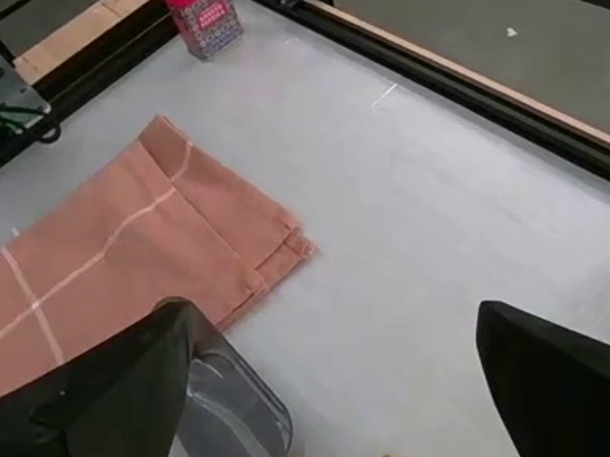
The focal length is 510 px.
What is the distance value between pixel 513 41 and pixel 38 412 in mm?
1931

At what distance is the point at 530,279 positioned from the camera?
392 mm

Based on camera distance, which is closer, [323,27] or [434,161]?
[434,161]

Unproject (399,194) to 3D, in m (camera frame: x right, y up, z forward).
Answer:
(0.083, 0.030, 0.457)

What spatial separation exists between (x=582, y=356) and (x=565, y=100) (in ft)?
5.57

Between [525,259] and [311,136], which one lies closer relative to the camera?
[525,259]

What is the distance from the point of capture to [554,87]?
158.9cm

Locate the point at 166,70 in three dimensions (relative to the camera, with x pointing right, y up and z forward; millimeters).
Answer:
(-169, 193, 622)

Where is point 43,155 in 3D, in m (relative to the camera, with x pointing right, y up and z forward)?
(-0.303, 0.085, 0.584)

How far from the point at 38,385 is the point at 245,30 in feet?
2.05

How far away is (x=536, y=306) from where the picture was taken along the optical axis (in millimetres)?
380

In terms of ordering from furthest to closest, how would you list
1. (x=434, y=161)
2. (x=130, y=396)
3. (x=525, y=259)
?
1. (x=434, y=161)
2. (x=525, y=259)
3. (x=130, y=396)

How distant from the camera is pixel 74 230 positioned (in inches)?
19.49

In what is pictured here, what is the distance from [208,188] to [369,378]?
0.24 meters

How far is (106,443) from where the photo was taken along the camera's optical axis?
0.07 metres

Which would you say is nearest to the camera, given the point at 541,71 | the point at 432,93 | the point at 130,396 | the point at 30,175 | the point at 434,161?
the point at 130,396

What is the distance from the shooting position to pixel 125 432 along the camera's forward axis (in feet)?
0.24

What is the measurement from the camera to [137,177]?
1.664 feet

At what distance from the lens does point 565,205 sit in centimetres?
41.9

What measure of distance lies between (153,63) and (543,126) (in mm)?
451

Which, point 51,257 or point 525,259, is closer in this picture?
point 525,259

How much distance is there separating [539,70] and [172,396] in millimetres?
1808

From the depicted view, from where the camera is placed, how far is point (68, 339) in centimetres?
43.7
